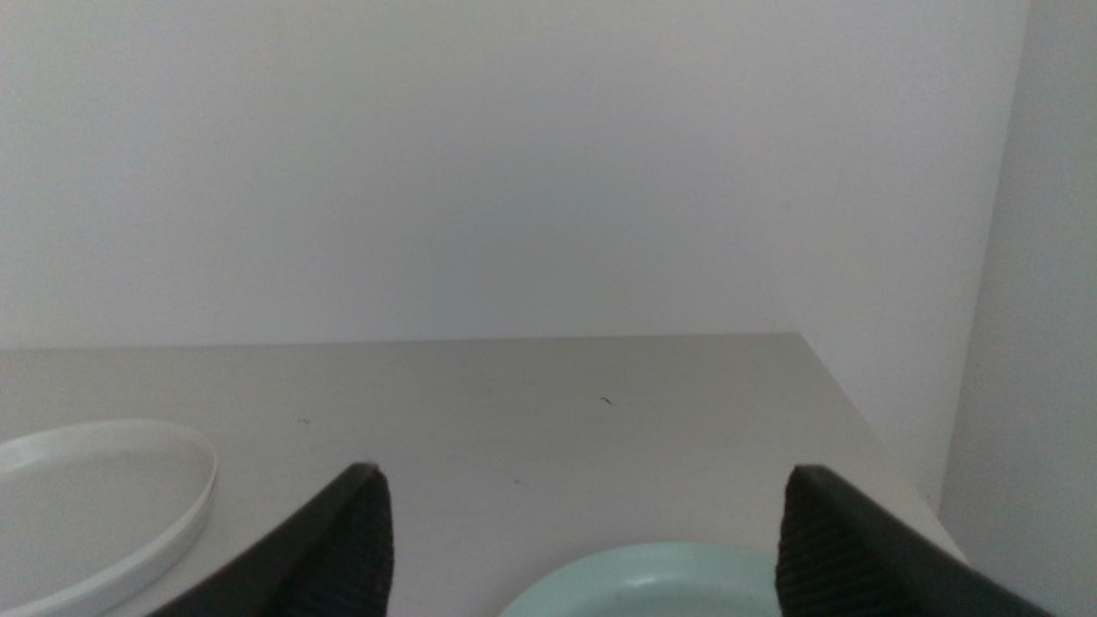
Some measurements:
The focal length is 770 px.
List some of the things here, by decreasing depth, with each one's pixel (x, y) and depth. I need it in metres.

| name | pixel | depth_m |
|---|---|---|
| white oval tray | [91, 515] | 0.440 |
| light green plate | [650, 580] | 0.365 |

